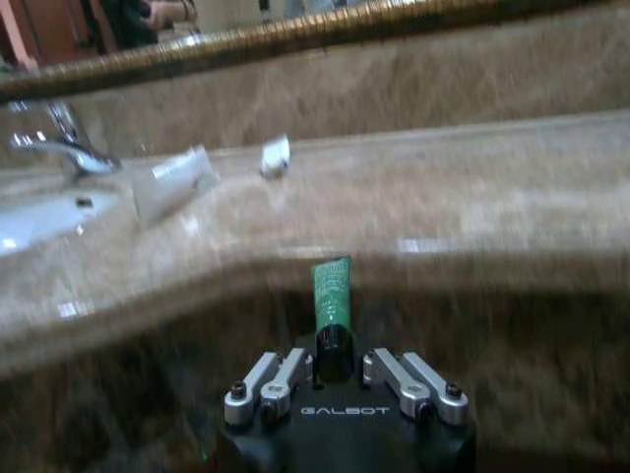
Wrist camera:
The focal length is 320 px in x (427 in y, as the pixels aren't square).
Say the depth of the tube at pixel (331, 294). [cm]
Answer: About 22.8 centimeters.
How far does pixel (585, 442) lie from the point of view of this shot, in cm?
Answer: About 34.5 centimeters.
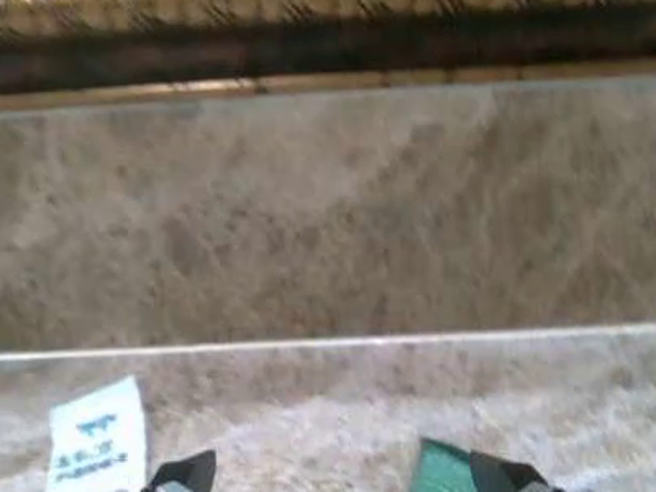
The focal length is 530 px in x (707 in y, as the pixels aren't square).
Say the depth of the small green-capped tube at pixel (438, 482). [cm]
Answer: About 24.3 centimeters.
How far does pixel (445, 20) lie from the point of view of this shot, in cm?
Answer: About 29.1 centimeters.
